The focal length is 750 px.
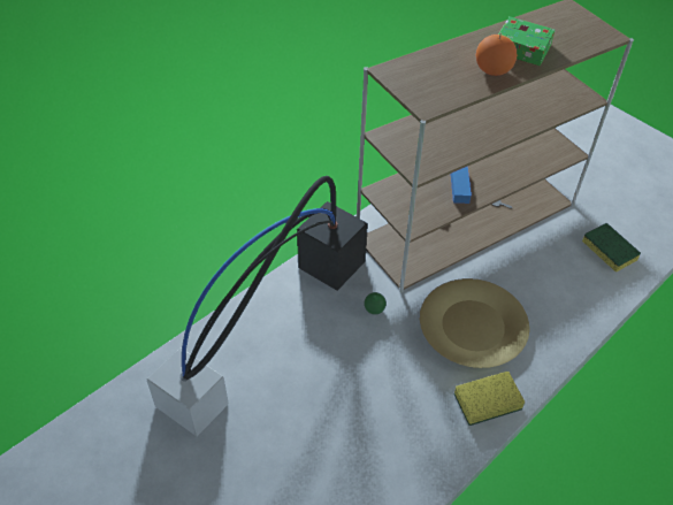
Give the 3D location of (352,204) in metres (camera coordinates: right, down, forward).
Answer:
(0.065, -0.191, 2.976)

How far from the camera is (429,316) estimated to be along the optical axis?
1.415 metres

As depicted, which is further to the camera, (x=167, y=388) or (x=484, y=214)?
(x=484, y=214)

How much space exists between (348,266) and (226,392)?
34.6 centimetres

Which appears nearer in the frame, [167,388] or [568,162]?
[167,388]

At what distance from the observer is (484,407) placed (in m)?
1.270

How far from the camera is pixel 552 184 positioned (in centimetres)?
168.4

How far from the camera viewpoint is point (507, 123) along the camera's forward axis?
137.7 cm

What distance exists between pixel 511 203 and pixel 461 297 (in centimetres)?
29.8

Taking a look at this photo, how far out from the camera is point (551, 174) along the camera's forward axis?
1.494 metres

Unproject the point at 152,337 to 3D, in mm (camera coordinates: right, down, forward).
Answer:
(-613, 285, 2539)

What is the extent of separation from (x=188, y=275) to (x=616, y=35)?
1794 millimetres

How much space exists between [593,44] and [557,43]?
0.064 metres

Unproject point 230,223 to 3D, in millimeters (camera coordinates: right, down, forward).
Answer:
(-402, -109, 2893)

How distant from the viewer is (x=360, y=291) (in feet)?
4.820

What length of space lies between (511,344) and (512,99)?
467 mm

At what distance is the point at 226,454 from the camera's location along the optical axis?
4.062 ft

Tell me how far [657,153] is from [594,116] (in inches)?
7.23

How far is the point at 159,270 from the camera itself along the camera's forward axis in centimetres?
273.2

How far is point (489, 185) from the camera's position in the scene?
1466 millimetres
